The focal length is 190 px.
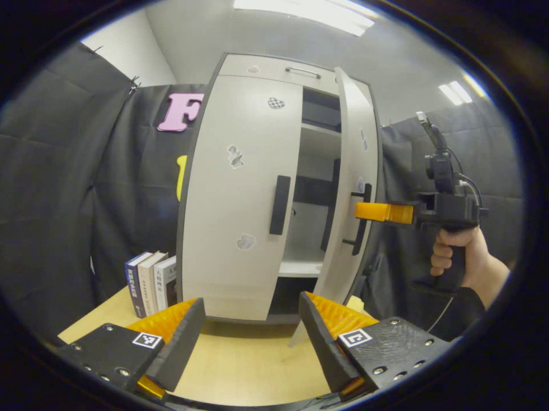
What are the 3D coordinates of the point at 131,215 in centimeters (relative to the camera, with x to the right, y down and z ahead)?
(-73.7, 5.7, 73.7)

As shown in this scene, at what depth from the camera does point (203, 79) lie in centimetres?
170.2

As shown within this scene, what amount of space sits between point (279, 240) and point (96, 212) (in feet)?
3.15

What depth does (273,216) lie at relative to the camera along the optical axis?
0.41m

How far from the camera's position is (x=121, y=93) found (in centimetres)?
61.6

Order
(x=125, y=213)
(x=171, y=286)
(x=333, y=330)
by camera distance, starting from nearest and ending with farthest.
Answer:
1. (x=333, y=330)
2. (x=171, y=286)
3. (x=125, y=213)

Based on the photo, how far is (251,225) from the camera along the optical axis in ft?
1.42

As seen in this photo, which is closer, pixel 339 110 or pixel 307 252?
pixel 339 110

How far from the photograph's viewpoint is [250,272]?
1.448ft

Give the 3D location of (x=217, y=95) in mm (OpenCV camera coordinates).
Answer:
(-143, -346, 399)

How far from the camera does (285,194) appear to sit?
0.41 metres

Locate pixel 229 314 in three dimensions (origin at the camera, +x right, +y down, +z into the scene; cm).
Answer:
(-12.2, 37.4, 44.4)

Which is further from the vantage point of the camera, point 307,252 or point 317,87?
point 307,252

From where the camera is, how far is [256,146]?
0.42 metres

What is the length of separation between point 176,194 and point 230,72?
0.70m

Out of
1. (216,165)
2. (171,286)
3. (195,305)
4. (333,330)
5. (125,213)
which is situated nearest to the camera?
(333,330)

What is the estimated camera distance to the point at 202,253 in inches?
16.51

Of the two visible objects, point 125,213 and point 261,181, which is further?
point 125,213

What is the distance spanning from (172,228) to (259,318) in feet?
2.18

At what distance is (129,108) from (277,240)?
3.929 feet

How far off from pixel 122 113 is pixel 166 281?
1.10 m

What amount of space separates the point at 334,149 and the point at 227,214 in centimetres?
46.1

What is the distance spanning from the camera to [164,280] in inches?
18.34
